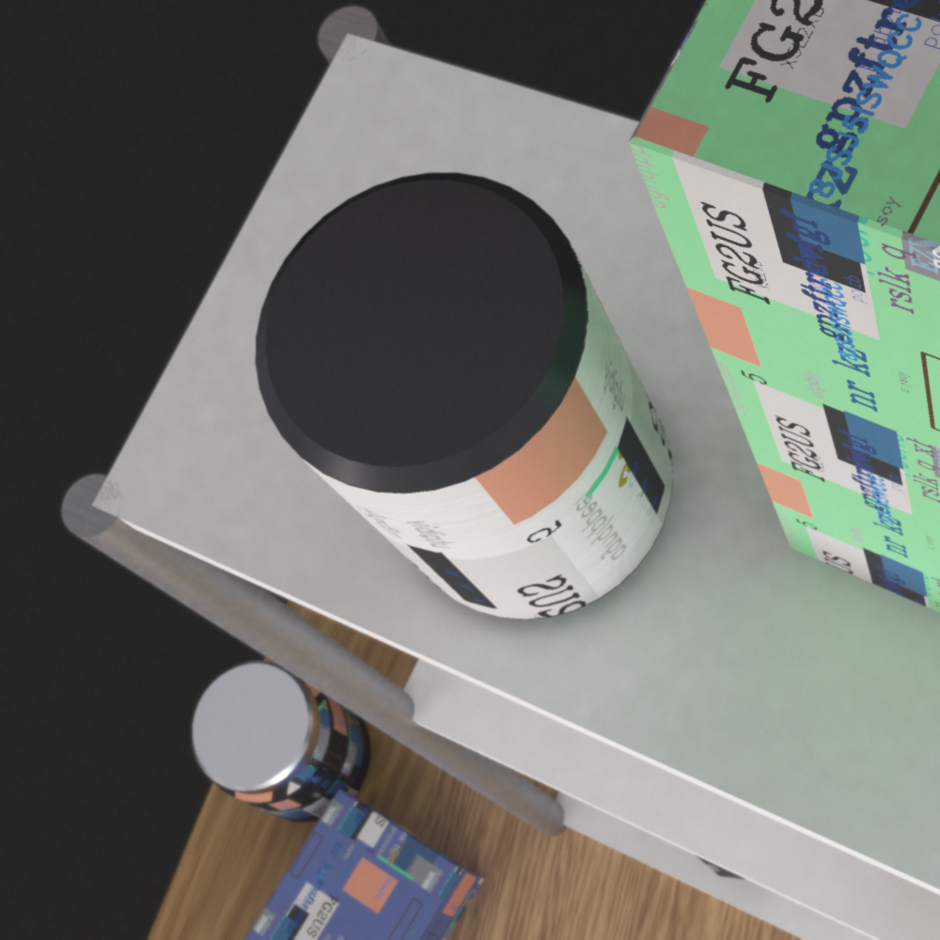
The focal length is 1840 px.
Query: Find the real distance, not the image one, between the can at <467, 393> and point <212, 546>. [mm] Digits only.
Result: 152
Query: Seen from the camera, which is farther off, point <8, 738> or the can at <467, 393>?
Result: point <8, 738>
Query: Camera distance of the jar at <278, 741> (mm)? Digits only.
Result: 986
Query: What's the distance from my viewpoint to point <27, 345> (mm)? Digits only.
Result: 2046
Query: Is point <212, 546> less than 800 millimetres away from where the picture was taken? (Y/N)
Result: Y
